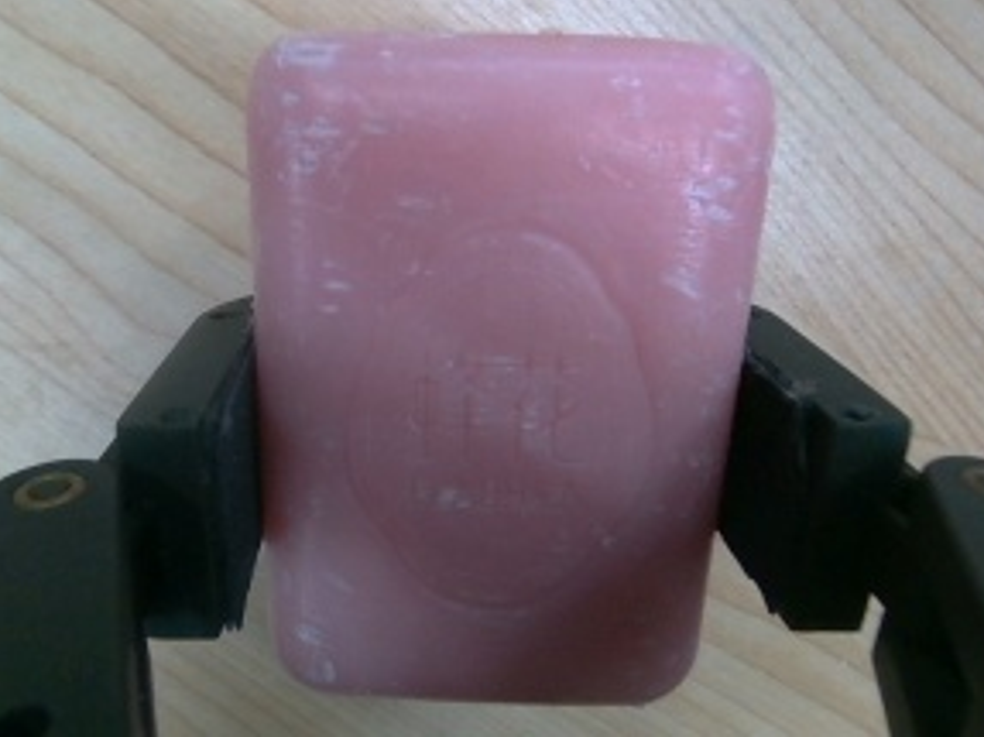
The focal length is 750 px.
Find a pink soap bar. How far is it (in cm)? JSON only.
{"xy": [512, 179], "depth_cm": 6.7}
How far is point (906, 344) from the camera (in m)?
0.12
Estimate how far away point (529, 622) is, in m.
0.08
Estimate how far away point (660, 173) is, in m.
0.07
